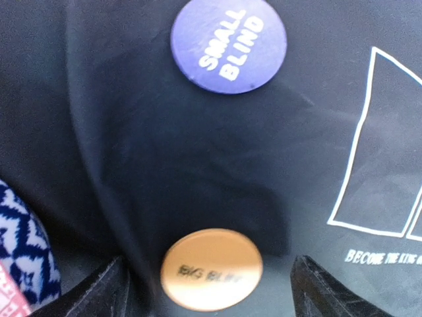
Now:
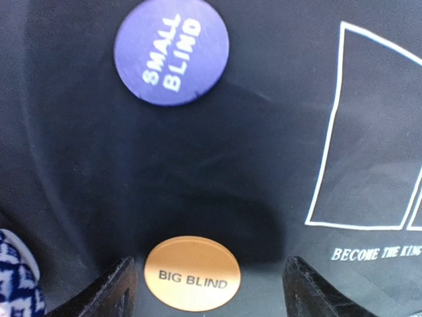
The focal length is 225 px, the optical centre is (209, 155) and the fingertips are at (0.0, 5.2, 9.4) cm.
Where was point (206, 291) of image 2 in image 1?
[225, 287]
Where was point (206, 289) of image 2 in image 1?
[226, 285]
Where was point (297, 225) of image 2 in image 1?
[320, 224]
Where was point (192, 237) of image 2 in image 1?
[223, 230]
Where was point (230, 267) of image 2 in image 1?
[253, 262]
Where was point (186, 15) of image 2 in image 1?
[250, 12]
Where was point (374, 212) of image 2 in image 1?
[384, 218]
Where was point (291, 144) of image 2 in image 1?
[324, 147]
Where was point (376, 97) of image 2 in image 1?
[394, 115]
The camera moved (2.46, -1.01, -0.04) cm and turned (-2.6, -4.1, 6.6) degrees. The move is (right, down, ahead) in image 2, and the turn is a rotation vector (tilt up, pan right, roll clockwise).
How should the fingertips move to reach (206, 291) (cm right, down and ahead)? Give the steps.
In image 1: (225, 287)
Lens distortion: too large to triangulate
Depth by eye ~ 9.6 cm
Right of the camera ~ -0.2 cm
Down from the camera ~ 6.6 cm
From the fingertips = (right, down, depth) - fingertips = (-0.2, 6.6, 9.6) - (0.0, 5.2, 9.4) = (-0.2, 1.4, 0.2) cm
Is that point where the fingertips would close? maybe
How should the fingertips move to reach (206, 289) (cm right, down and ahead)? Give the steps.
In image 1: (226, 285)
Lens distortion: too large to triangulate
Depth by eye ~ 9.6 cm
Right of the camera ~ -0.1 cm
Down from the camera ~ 6.5 cm
From the fingertips = (right, down, depth) - fingertips = (-0.1, 6.5, 9.6) - (0.0, 5.2, 9.4) = (-0.1, 1.3, 0.2) cm
Is that point where the fingertips would close? maybe
